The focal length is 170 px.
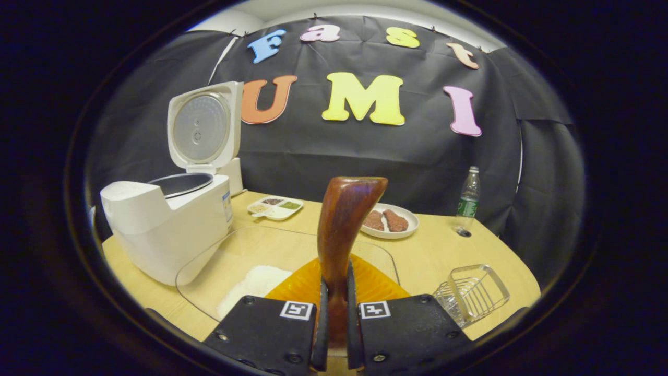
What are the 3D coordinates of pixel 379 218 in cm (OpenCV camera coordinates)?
(13.0, 9.2, 47.9)

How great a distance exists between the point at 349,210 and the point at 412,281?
26.3 cm

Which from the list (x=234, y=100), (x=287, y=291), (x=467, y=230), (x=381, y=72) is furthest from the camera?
(x=381, y=72)

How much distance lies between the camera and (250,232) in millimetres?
354

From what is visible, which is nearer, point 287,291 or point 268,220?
point 287,291

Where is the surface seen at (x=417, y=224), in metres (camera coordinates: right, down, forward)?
(0.229, 0.105, 0.424)

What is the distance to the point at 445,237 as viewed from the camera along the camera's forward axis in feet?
1.25

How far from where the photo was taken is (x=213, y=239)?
0.775ft

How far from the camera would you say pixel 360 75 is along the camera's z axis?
23.07 inches

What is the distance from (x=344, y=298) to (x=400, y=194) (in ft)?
2.03

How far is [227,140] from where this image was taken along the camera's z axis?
11.70 inches

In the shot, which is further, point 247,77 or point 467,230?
point 247,77

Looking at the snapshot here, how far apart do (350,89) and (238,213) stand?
2.314 feet

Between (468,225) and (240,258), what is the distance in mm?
599

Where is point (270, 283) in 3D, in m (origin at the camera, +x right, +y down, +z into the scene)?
(-0.094, 0.149, 0.192)

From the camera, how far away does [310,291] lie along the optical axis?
0.08m

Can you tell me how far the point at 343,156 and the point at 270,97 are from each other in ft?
1.58

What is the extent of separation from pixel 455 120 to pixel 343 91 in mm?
518

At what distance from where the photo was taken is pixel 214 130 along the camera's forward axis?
0.28 m

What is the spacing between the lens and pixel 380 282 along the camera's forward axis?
0.09 m

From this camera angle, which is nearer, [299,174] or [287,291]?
[287,291]

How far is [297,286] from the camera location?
88 mm

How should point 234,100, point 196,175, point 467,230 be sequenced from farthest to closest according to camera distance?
point 467,230 → point 196,175 → point 234,100
